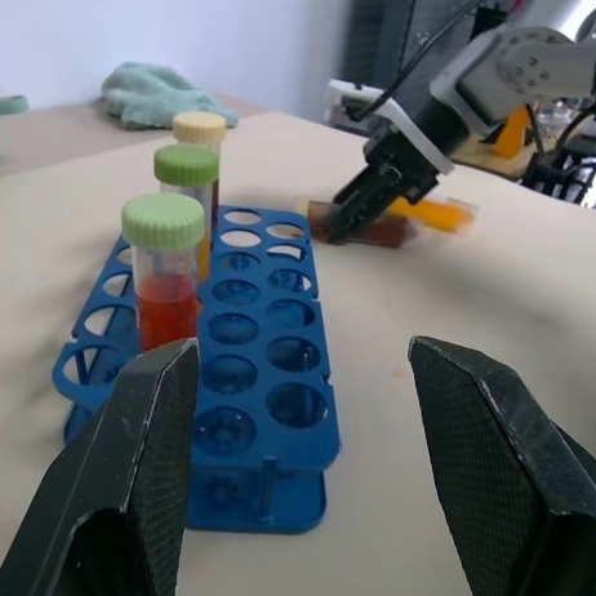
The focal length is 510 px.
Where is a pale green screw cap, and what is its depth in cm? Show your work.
Position in the image: (159, 219)
Opposite edges: (121, 221), (204, 221)
Apparent size = 204 − 121 = 83 px
Actual size ≈ 3.3 cm
Depth = focal length × actual size / apparent size = 510 × 3.3 / 83 = 20.3 cm
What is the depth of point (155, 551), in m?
0.07
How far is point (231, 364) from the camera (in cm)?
25.2
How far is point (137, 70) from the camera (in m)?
0.69
